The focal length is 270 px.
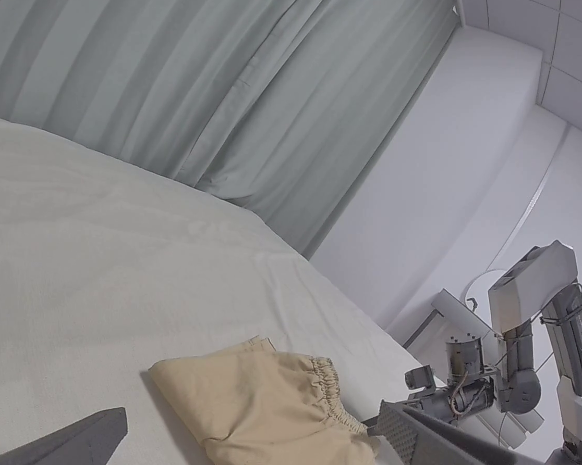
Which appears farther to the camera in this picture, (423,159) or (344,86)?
(423,159)

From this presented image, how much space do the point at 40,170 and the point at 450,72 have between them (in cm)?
288.2

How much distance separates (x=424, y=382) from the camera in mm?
320

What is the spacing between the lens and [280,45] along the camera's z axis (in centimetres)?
116.6

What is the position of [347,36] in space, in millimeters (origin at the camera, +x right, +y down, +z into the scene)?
(348, -1118, 1395)

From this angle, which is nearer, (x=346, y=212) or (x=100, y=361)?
(x=100, y=361)

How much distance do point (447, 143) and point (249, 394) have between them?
8.178 ft

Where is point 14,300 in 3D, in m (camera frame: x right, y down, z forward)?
(-0.282, 0.060, 0.184)

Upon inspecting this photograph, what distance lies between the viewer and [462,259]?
2.150 meters

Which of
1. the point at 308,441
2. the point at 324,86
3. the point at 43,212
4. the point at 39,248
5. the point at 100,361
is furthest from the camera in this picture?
the point at 324,86

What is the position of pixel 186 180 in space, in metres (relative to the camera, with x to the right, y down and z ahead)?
(-0.509, -0.269, 1.290)

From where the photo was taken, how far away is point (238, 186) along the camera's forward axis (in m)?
1.499

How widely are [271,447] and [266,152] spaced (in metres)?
1.454

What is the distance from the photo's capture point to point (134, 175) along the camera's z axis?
2.918 feet

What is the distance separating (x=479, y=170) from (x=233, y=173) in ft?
6.640

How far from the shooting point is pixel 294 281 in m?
0.886

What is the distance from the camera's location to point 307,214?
6.834 feet

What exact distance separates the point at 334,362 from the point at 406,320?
6.559 feet

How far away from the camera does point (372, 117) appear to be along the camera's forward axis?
6.347ft

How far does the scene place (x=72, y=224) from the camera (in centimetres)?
36.9

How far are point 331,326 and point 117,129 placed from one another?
107.7 cm

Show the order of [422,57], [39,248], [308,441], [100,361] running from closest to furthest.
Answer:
[100,361] < [308,441] < [39,248] < [422,57]

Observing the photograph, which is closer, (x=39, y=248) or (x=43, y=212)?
(x=39, y=248)
